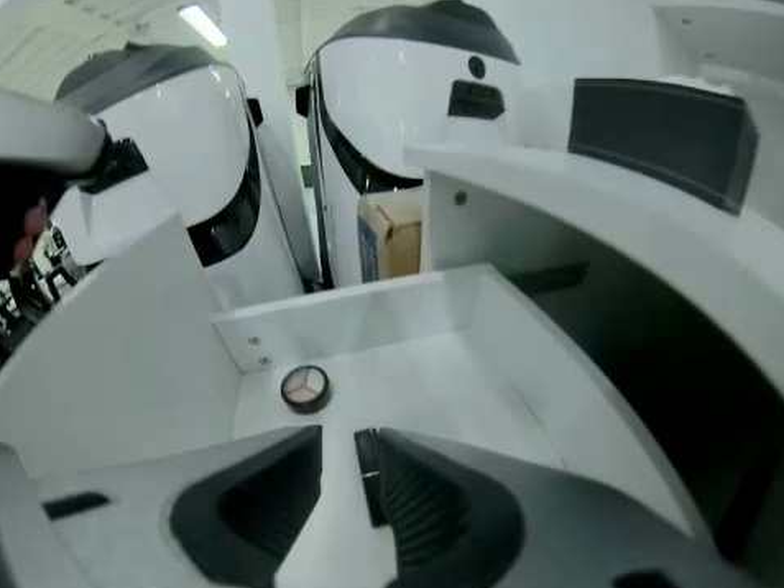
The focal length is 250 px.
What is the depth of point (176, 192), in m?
0.397
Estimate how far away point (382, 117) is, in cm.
43.2
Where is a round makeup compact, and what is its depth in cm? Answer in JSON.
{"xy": [304, 390], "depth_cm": 23.3}
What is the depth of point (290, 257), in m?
0.709
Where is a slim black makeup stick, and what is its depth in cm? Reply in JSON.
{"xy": [368, 480], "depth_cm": 15.9}
